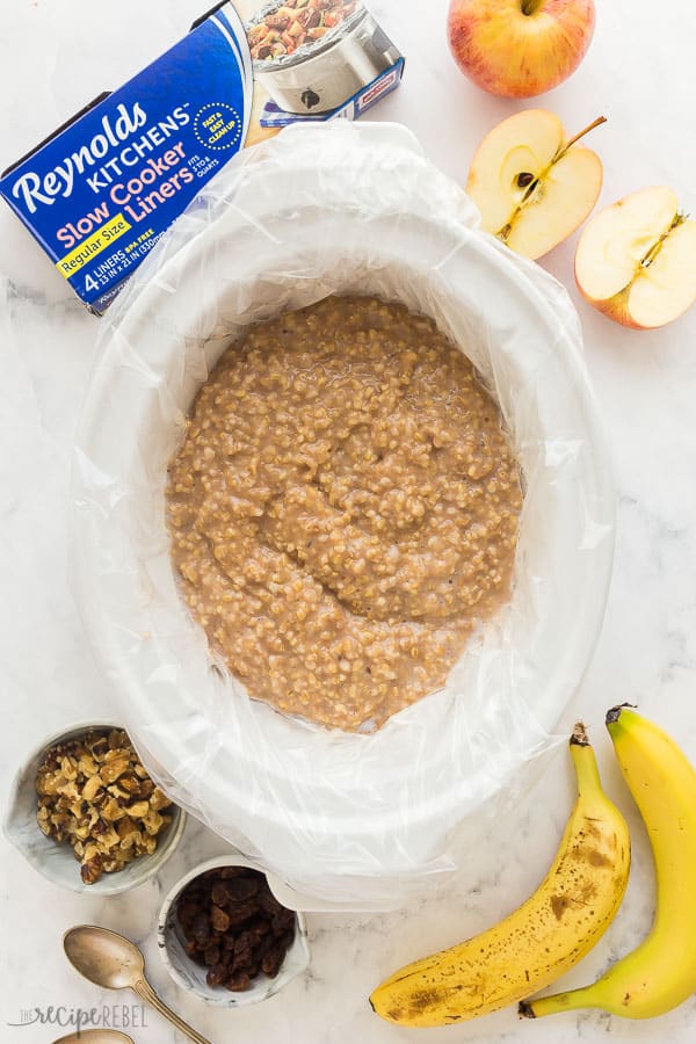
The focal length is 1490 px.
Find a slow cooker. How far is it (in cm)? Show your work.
Position in the image: (125, 550)
Endpoints: (323, 127), (357, 904)
Size in pixels = √((357 − 323)² + (904 − 127)²) = 778 px
Actual size ≈ 34.9 cm
Depth = focal length × actual size ÷ size in pixels = 1490 × 34.9 ÷ 778 = 66.8 cm
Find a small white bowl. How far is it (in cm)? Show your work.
Position in the image: (197, 972)
Endpoints: (160, 912), (290, 981)
Size in pixels = √((290 − 160)² + (981 − 912)²) = 147 px
Actual size ≈ 7.3 cm
Depth = focal length × actual size ÷ size in pixels = 1490 × 7.3 ÷ 147 = 74.0 cm
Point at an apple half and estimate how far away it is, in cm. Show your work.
Position in the image: (534, 181)
Endpoints: (523, 255), (544, 109)
Size in pixels = √((544 − 523)² + (255 − 109)²) = 148 px
Actual size ≈ 7.4 cm
Depth = focal length × actual size ÷ size in pixels = 1490 × 7.4 ÷ 148 = 74.5 cm
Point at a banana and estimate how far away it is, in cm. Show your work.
Position in the image: (530, 926)
Endpoints: (423, 1026), (623, 819)
Size in pixels = √((623 − 423)² + (1026 − 819)²) = 288 px
Actual size ≈ 14.3 cm
Depth = focal length × actual size ÷ size in pixels = 1490 × 14.3 ÷ 288 = 74.0 cm
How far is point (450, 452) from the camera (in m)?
0.699
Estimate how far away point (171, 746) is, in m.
0.668
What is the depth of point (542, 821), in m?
0.766
